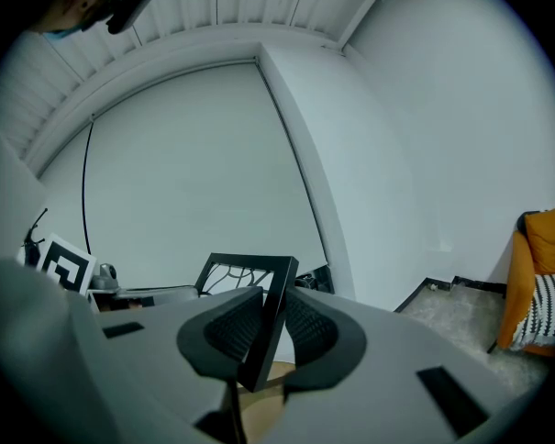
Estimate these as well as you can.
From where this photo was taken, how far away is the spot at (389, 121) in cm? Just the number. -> 85.2
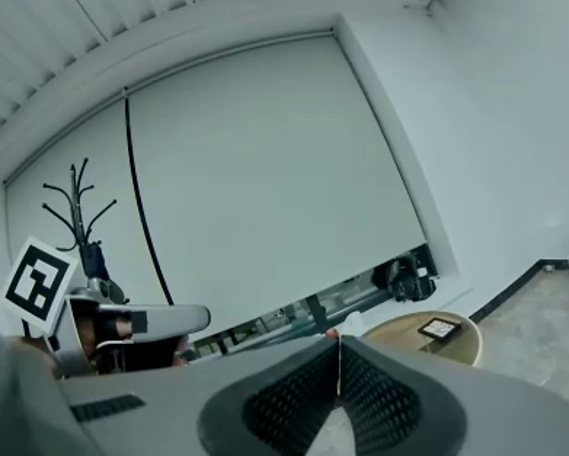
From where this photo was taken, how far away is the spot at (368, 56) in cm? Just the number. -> 123.3
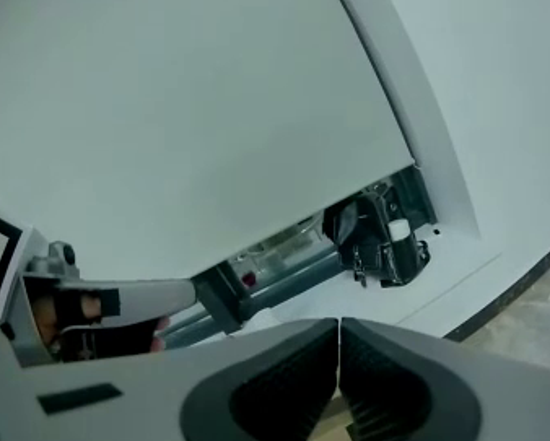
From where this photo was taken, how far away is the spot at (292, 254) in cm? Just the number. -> 118.5
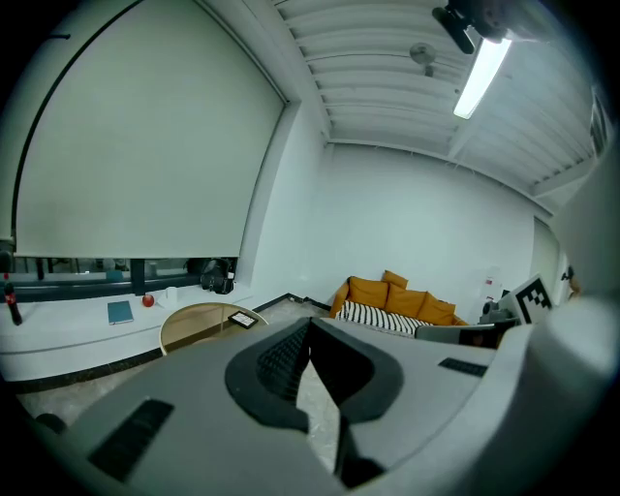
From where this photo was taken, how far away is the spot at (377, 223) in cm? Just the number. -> 195.9
